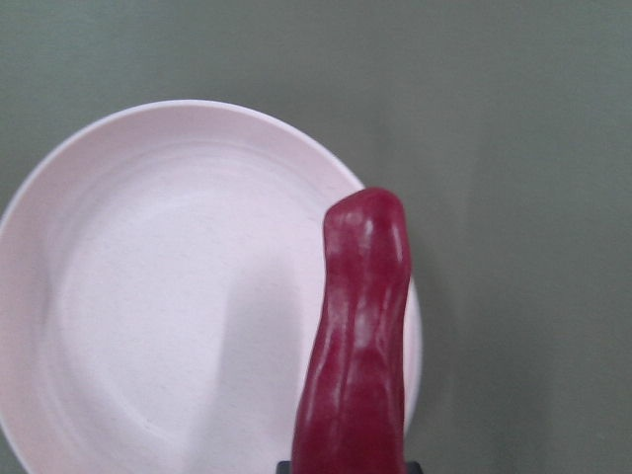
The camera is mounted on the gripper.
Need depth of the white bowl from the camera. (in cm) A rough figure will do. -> 23 centimeters
